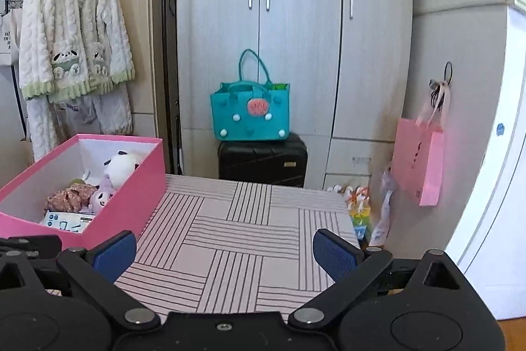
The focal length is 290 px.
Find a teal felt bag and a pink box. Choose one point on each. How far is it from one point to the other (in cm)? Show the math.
Teal felt bag: at (249, 110), depth ≈ 106.3 cm
Pink box: at (14, 210), depth ≈ 38.2 cm
Offset in the image plane ≈ 53.0 cm
Depth offset = 106.3 - 38.2 = 68.1 cm
Straight-line distance = √(offset in the image plane² + depth offset²) = √(53.0² + 68.1²) = 86.3 cm
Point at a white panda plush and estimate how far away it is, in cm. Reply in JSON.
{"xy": [121, 166], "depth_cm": 49.8}
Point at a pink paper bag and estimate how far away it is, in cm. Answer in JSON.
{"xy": [420, 138], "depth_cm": 87.3}
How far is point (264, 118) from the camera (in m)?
1.09
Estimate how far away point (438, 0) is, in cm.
73.7
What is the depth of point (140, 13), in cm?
121.3
